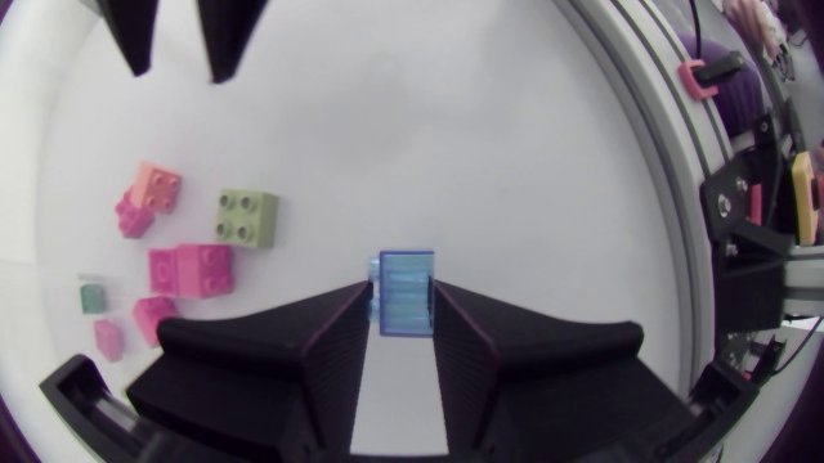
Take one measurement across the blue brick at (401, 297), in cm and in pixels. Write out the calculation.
Real size ≈ 3.3 cm
Opposite edges: (401, 251), (401, 336)
Apparent size = 336 - 251 = 85 px
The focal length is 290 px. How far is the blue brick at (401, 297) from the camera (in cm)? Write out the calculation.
Depth = focal length · real size / apparent size = 290 · 3.3 / 85 = 11.3 cm
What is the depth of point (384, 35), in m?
0.17
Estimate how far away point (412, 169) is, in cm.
15.8
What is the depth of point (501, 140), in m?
0.16
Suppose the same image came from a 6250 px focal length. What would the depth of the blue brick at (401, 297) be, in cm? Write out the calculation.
Depth = focal length · real size / apparent size = 6250 · 3.3 / 85 = 242.6 cm
